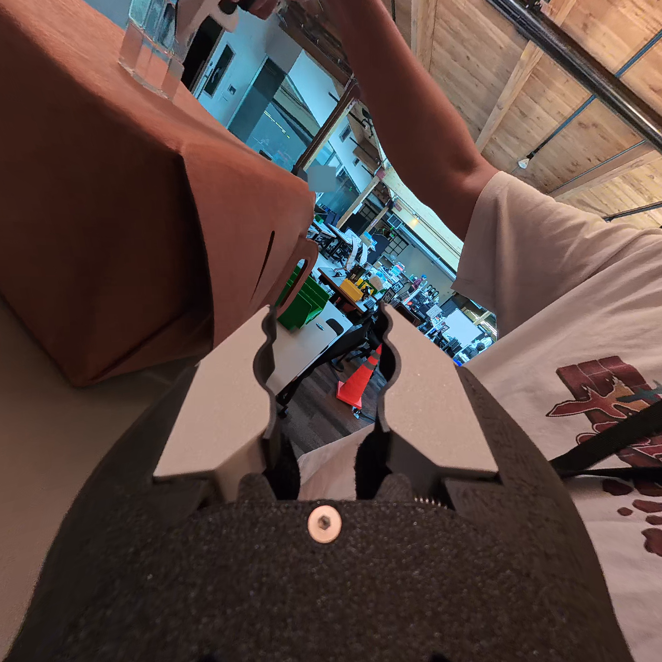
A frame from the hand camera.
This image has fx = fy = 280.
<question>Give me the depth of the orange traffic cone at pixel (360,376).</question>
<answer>2810 mm</answer>
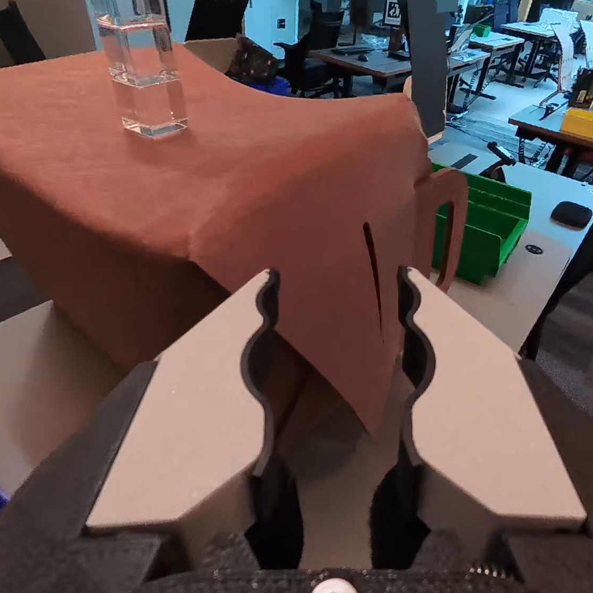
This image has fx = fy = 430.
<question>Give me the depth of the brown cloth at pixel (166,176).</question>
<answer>293 mm</answer>
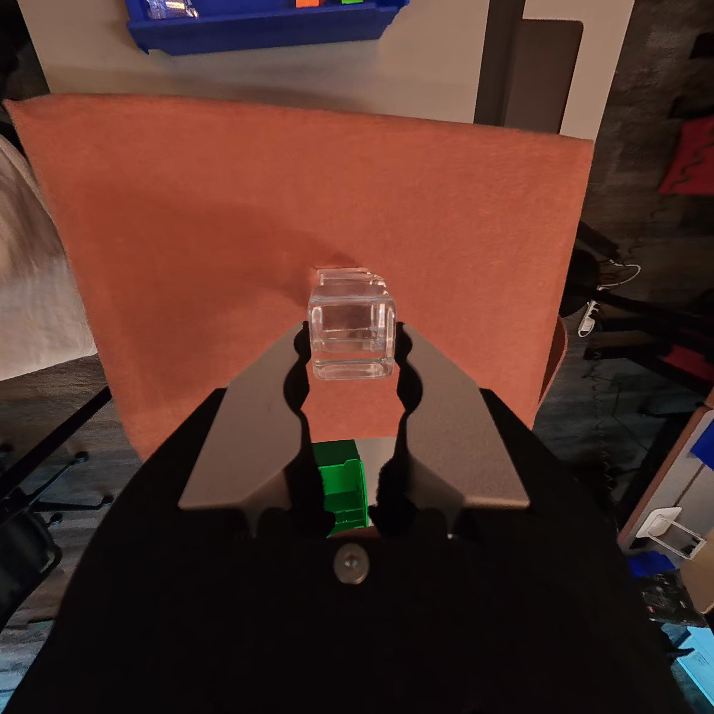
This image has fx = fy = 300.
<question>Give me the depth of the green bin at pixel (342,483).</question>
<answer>728 mm</answer>
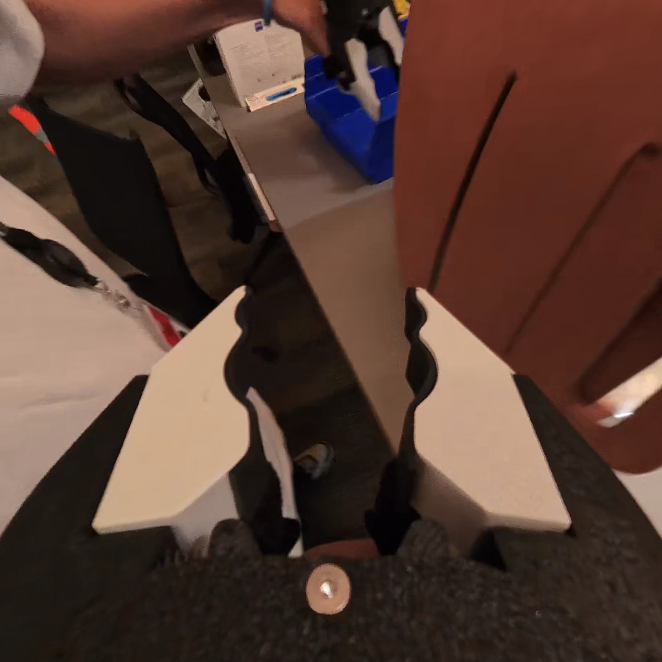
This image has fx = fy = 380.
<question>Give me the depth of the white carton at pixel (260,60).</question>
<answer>1154 mm</answer>
